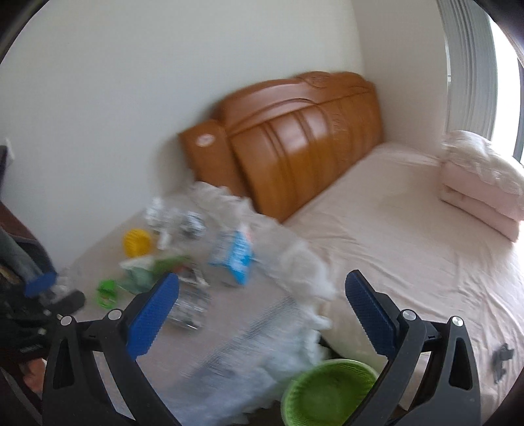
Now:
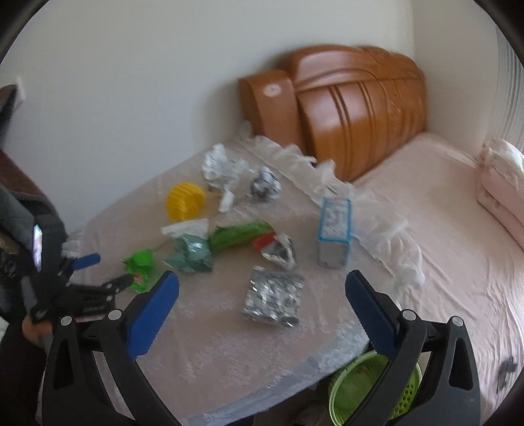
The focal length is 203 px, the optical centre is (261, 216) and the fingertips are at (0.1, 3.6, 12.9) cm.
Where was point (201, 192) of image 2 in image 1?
[146, 235]
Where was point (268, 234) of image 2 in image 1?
[185, 264]
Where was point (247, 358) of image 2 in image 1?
[169, 352]
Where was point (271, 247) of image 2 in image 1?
[186, 273]
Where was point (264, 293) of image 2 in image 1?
[181, 306]
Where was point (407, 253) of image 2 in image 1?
[303, 269]
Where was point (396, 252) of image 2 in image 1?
[293, 269]
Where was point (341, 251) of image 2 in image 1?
[227, 272]
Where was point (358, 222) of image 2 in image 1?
[260, 247]
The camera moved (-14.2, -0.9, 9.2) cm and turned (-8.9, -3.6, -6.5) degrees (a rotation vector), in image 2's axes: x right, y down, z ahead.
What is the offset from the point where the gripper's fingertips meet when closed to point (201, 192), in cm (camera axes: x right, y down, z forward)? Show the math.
Same point in image 1: (146, 235)
Lens distortion: too large to triangulate
Depth by eye ≈ 35.8 cm
Right of the camera ≈ -11.1 cm
Down from the camera ≈ -4.4 cm
Offset = (right, down, depth) - fingertips = (-11.1, -4.4, 35.8) - (0.1, 3.6, 12.9) = (-11.2, -8.0, 22.9) cm
Between the fingers? no
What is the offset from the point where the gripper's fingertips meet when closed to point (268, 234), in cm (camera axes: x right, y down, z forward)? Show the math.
Same point in image 1: (185, 264)
Lens distortion: too large to triangulate
Depth by eye ≈ 29.7 cm
Right of the camera = (x - centre x) · depth / focal length = (268 - 261) · 29.7 / 203 = 1.0 cm
Down from the camera = (y - centre y) · depth / focal length = (234 - 216) · 29.7 / 203 = 2.6 cm
Offset = (right, down, depth) - fingertips = (1.0, 2.6, 29.7) - (0.1, 3.6, 12.9) = (0.9, -1.0, 16.8) cm
Between the fingers? no
